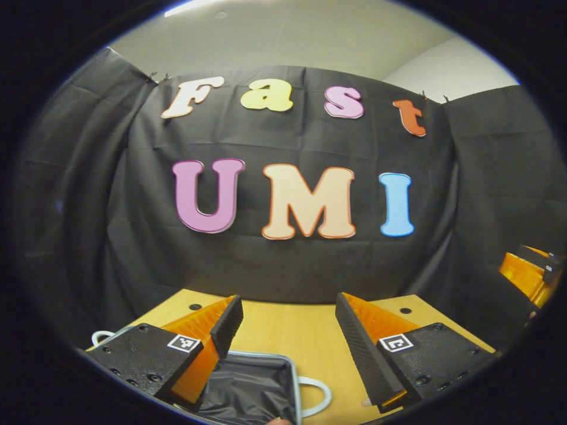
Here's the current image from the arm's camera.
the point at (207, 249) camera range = 0.674m
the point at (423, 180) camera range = 0.671m
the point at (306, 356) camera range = 0.363m
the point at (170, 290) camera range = 0.703m
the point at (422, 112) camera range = 0.681m
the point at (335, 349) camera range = 0.388m
